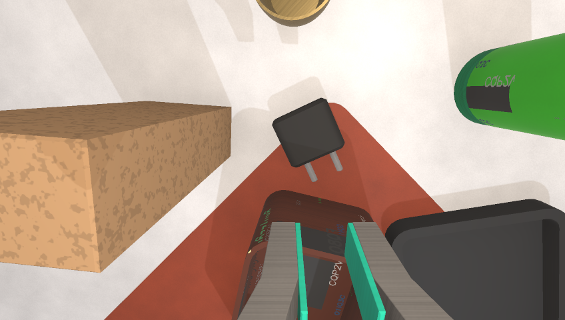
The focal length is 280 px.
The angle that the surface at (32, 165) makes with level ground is 0 degrees.
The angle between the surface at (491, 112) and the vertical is 0 degrees.
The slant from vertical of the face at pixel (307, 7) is 90 degrees.
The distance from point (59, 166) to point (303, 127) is 13.4 cm.
